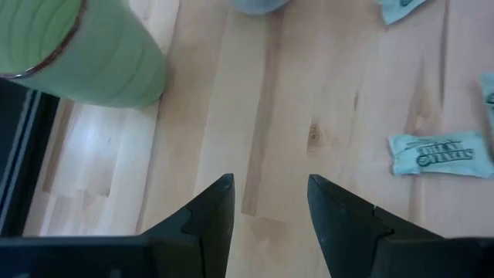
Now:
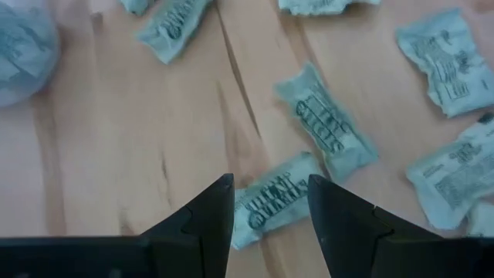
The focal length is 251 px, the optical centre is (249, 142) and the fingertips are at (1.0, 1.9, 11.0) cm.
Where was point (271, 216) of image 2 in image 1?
[435, 162]
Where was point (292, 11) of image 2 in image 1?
out of view
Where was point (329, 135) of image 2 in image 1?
out of view
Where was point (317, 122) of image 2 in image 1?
out of view
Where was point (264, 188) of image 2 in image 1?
[437, 143]
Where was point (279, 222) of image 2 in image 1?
[439, 168]
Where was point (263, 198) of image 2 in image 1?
[435, 149]
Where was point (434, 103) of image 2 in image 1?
out of view
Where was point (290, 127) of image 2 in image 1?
[472, 111]
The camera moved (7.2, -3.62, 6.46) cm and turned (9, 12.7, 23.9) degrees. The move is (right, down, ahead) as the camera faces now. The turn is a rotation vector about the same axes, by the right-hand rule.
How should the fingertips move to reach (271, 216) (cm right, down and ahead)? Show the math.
Same point in image 1: (435, 162)
Lens distortion: small
Without the rotation = (435, 162) rotated by (-9, -12.7, -23.9) degrees = (362, 138)
Shift in x = 362 - 271 = 91 px
Pixels from centre = 362 - 249 = 113 px
Depth = (focal length * move right - pixels from centre * move ahead) / shift = (251 * 7.2 - 113 * 6.46) / 91 = (1807.2 - 729.98) / 91 = 1077.22 / 91 = 11.8 cm
Right of the camera = (x - centre x) * depth / focal length = (271 - 249) * 11.8 / 251 = 1.0 cm
Down from the camera = (y - centre y) * depth / focal length = (216 - 142) * 11.8 / 251 = 3.5 cm
Offset = (right, down, depth) - fingertips = (1.0, 3.5, 11.8) - (1.0, 1.9, 11.0) = (0.0, 1.6, 0.8) cm
Between the fingers? no
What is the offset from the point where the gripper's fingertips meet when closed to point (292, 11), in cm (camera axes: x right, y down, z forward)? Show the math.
Same point in image 1: out of view, so can't triangulate
Depth ≈ 14.4 cm
Right of the camera = (x - centre x) * depth / focal length = (292 - 249) * 14.4 / 251 = 2.5 cm
Down from the camera = (y - centre y) * depth / focal length = (11 - 142) * 14.4 / 251 = -7.5 cm
Offset = (right, down, depth) - fingertips = (2.5, -7.5, 14.4) - (1.0, 1.9, 11.0) = (1.5, -9.4, 3.4) cm
Between the fingers? no
